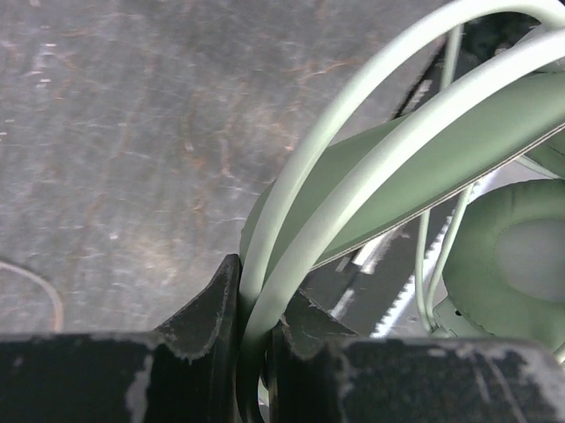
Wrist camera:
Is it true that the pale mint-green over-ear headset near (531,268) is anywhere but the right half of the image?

no

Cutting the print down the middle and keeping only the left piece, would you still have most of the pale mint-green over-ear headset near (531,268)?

no

